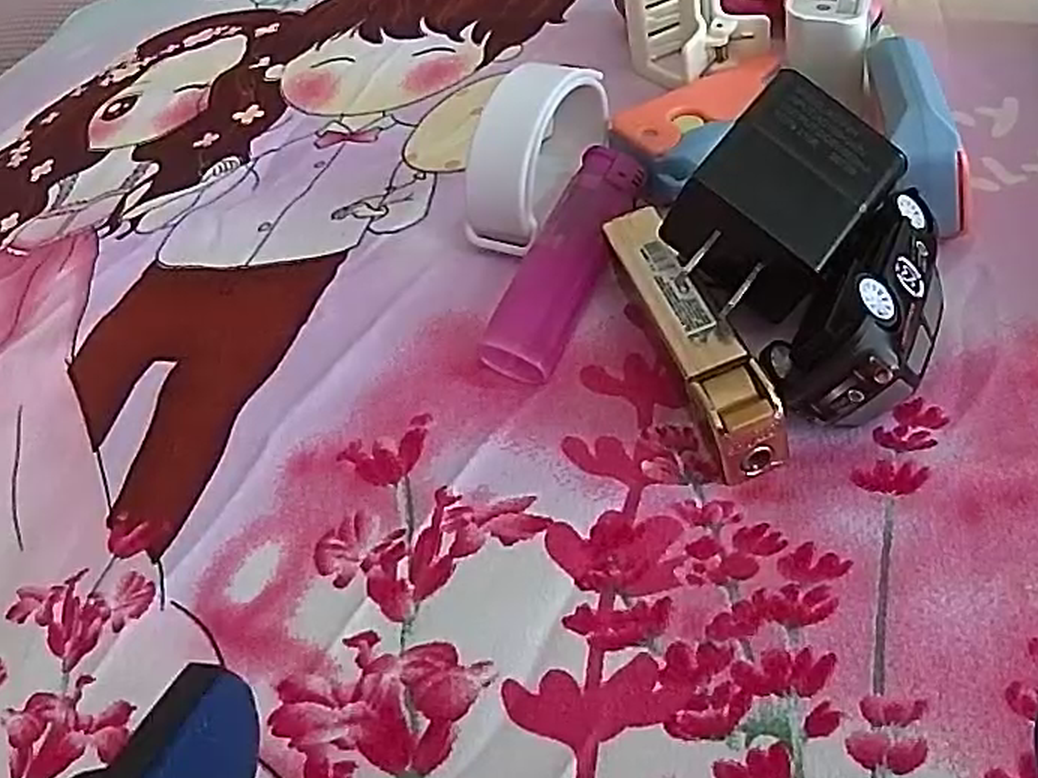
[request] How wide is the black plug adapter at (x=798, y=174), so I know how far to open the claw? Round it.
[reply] approx. 4 cm
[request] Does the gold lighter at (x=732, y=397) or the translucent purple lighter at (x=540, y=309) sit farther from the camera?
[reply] the translucent purple lighter
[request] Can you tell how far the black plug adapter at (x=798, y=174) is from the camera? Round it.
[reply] approx. 21 cm
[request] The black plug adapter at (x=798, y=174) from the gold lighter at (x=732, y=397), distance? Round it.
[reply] approx. 6 cm
